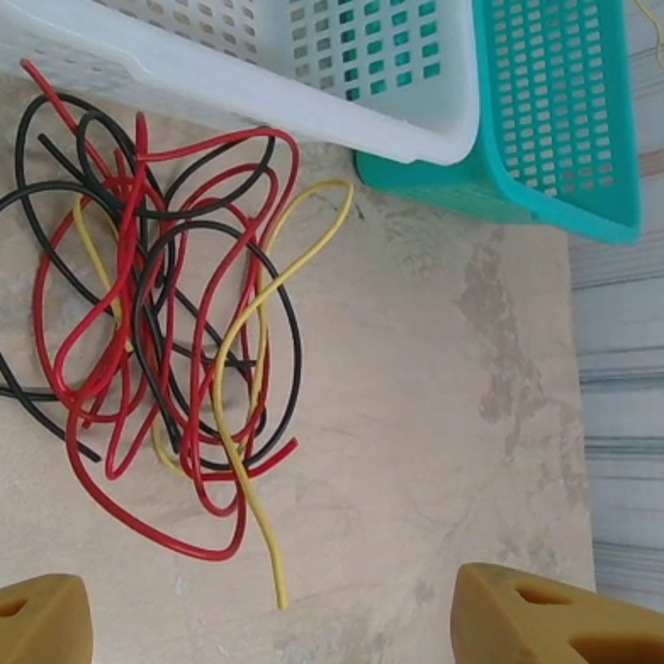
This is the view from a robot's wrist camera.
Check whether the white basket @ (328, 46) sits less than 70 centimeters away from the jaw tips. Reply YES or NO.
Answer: YES
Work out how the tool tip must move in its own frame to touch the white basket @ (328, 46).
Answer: right: 3.4 centimeters; up: 6.6 centimeters; forward: 32.6 centimeters
